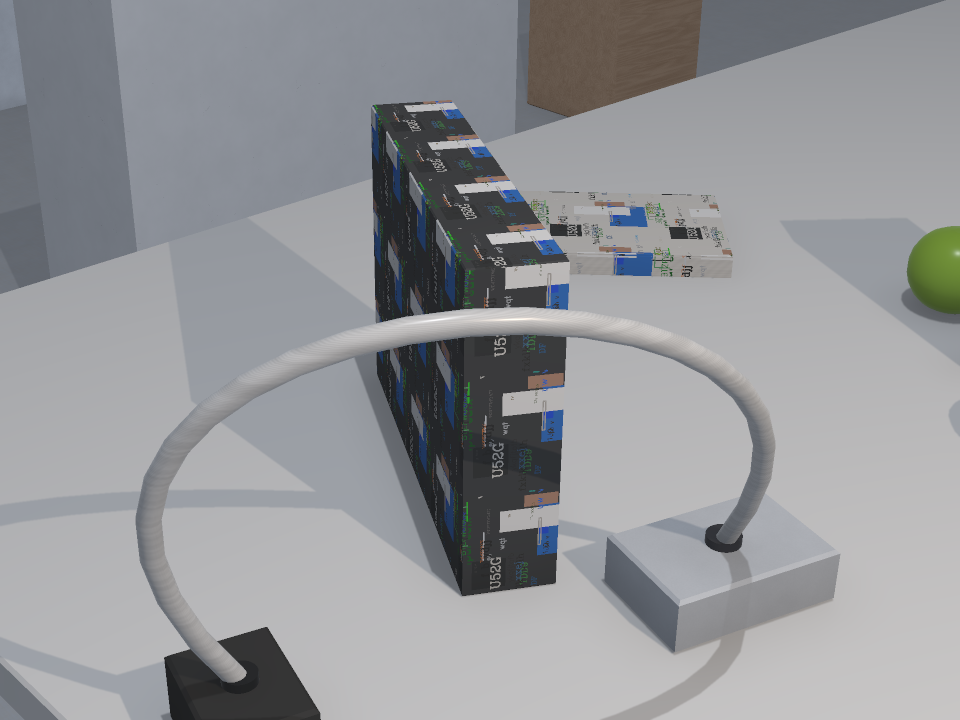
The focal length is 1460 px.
Measured point to point, the book at pixel (636, 233) and the box at pixel (478, 387) are 502 mm apart.
Relative to the camera, the box at pixel (478, 387) sits at a depth of 741 mm.
The estimated distance from the point at (481, 417) to the point at (545, 525) is 81 mm.
Between the point at (481, 417) and the book at pixel (636, 233), the nearer to the camera turns out to be the point at (481, 417).
Of the point at (735, 500) and the point at (563, 9), the one in front from the camera's view is the point at (735, 500).
The range from the camera to the point at (545, 525) is 791 mm.
Between the point at (435, 199) and the point at (563, 9), the distance is 3161 mm.
